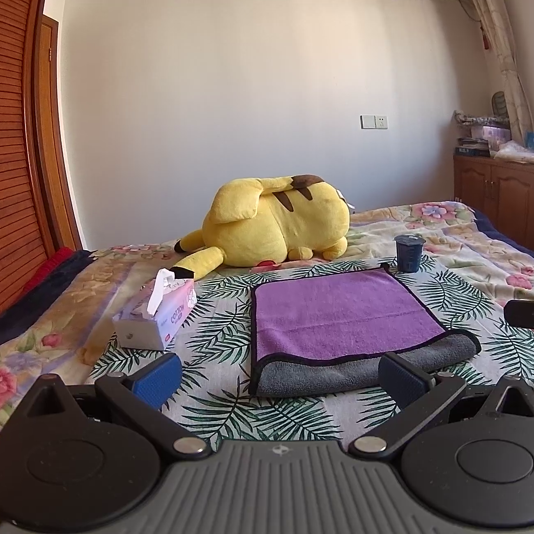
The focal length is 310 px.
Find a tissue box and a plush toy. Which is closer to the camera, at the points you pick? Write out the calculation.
Tissue box: pixel (139, 329), depth ≈ 40.9 cm
Plush toy: pixel (257, 219), depth ≈ 71.0 cm
Depths: 40.9 < 71.0
Closer to the camera: tissue box
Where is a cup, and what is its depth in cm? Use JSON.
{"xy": [408, 245], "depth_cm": 57.1}
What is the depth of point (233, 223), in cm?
69.4
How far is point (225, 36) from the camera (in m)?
1.267
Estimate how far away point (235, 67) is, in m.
1.359
